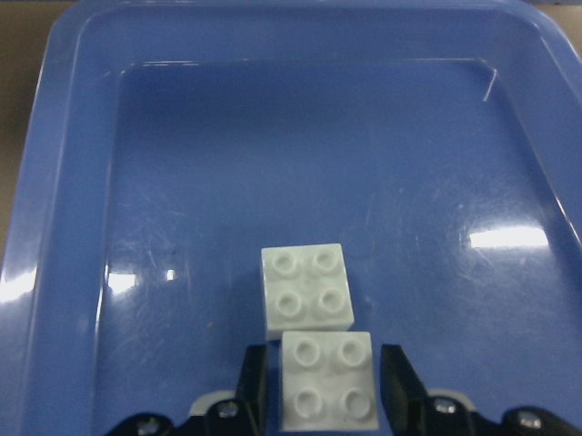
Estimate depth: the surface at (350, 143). Roughly 216 millimetres
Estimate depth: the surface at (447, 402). Roughly 114 millimetres
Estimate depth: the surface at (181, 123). Roughly 212 millimetres
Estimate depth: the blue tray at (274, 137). Roughly 213 millimetres
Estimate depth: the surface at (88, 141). Roughly 189 millimetres
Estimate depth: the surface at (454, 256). Roughly 191 millimetres
